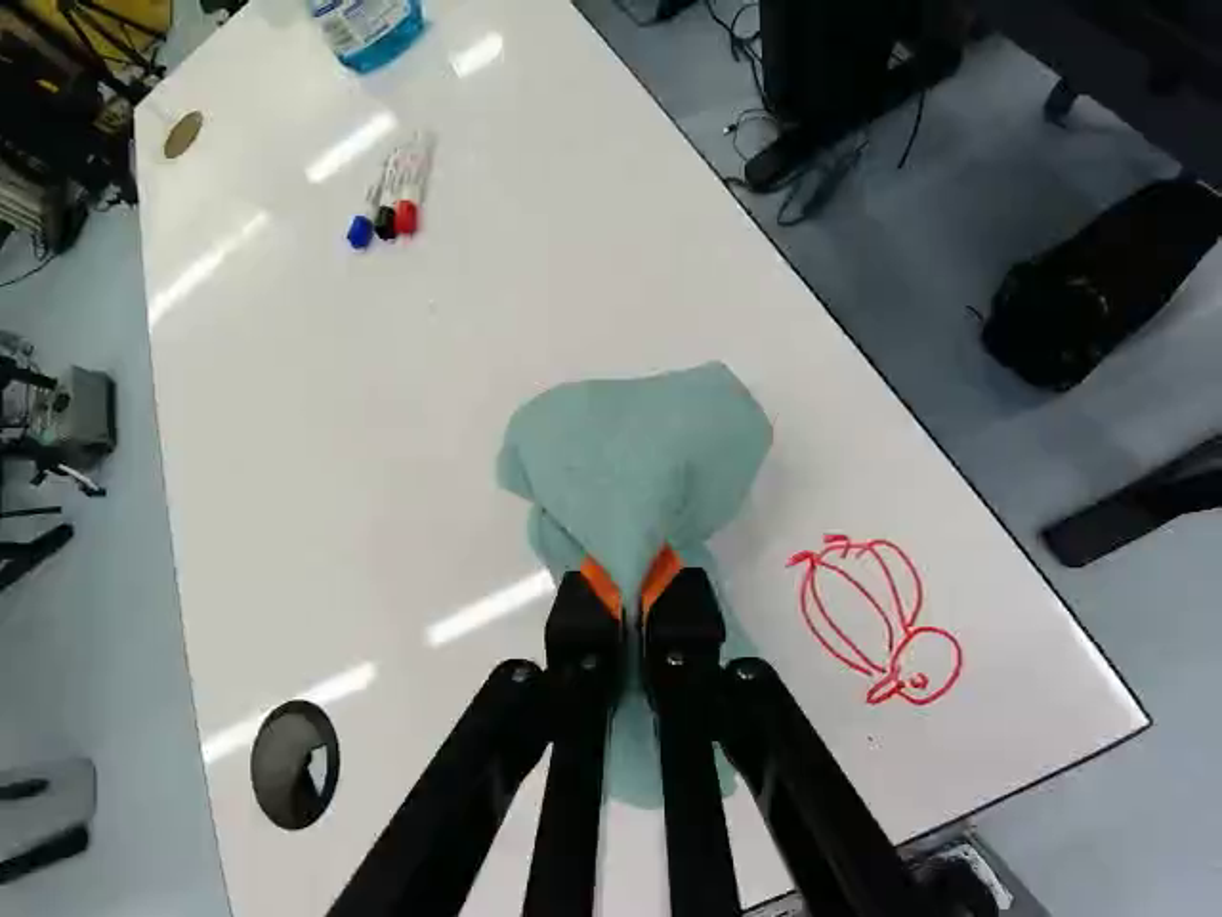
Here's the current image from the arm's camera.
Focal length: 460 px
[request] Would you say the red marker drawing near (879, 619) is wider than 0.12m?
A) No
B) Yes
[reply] A) No
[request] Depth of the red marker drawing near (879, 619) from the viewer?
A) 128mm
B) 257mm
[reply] B) 257mm
